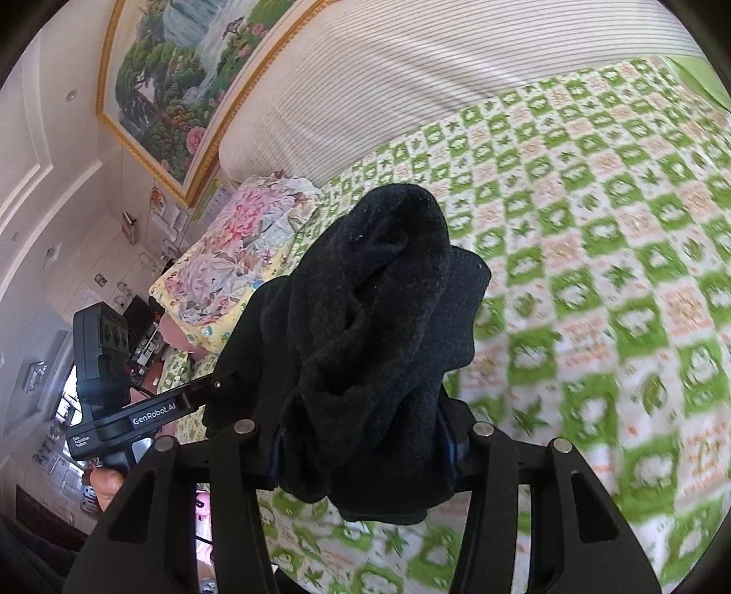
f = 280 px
Please report the distance between the lens and the pants at [379, 320]. around 92 mm
Distance from the pants at [379, 320] to the surface at [564, 380]? around 136 mm
depth of the surface at [426, 218] around 99 mm
Distance of the surface at [566, 161] relative to the surface at [306, 84]? around 516 mm
Q: distance between the surface at [428, 349] and the surface at [426, 218]? around 47 mm
Taking depth into account, what's the distance between the surface at [300, 428] and the surface at [315, 277]? around 57 mm
Depth to the surface at [428, 349], please. around 92 mm
